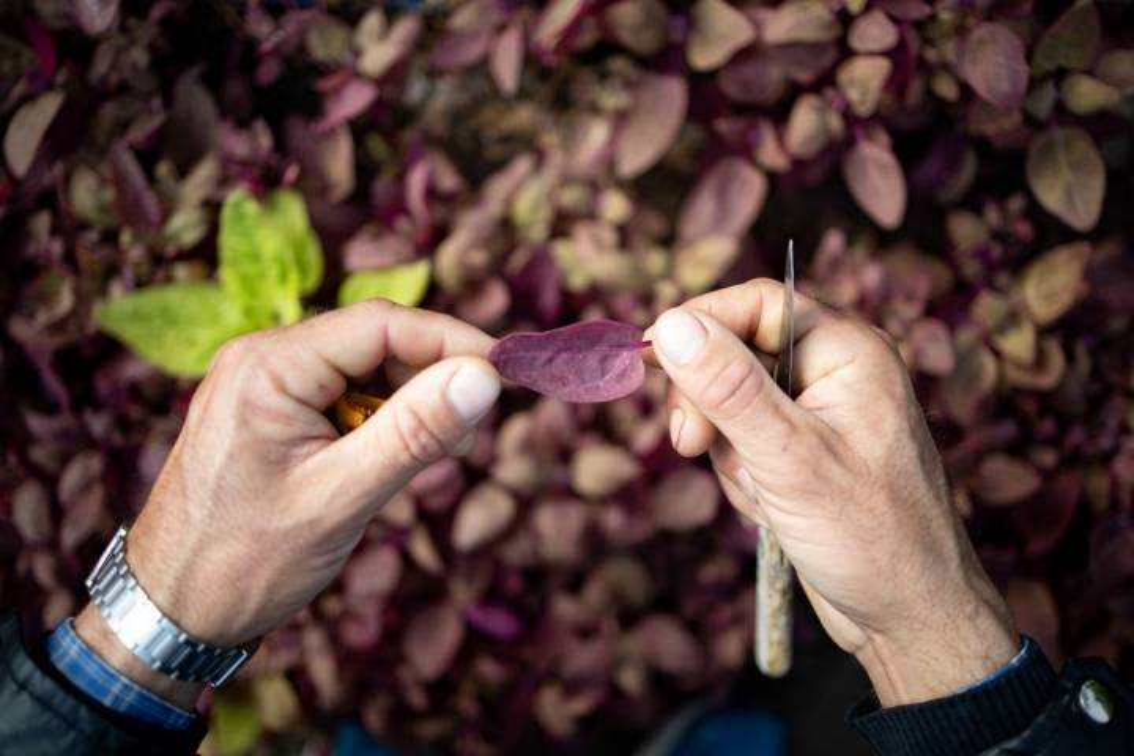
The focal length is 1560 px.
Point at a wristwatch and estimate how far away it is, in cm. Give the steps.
Position in the image: (155, 624)
Edge pixels: (93, 569), (219, 685)
Apparent size = √((219 − 93)² + (685 − 569)²) = 171 px
Real size ≈ 6.8 cm
Depth = focal length × real size ÷ apparent size = 1560 × 6.8 ÷ 171 = 62.0 cm
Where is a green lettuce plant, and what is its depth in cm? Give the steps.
Position in the image: (246, 287)
Edge pixels: (101, 328), (426, 262)
Apparent size = √((426 − 101)² + (328 − 262)²) = 332 px
Real size ≈ 16.1 cm
Depth = focal length × real size ÷ apparent size = 1560 × 16.1 ÷ 332 = 75.7 cm
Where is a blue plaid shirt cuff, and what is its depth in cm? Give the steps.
Position in the image: (111, 682)
Edge pixels: (48, 640), (185, 728)
Apparent size = √((185 − 48)² + (728 − 640)²) = 163 px
Real size ≈ 6.5 cm
Depth = focal length × real size ÷ apparent size = 1560 × 6.5 ÷ 163 = 62.2 cm
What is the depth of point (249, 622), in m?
0.619
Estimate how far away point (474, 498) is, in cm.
79.1
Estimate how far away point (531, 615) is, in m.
0.865
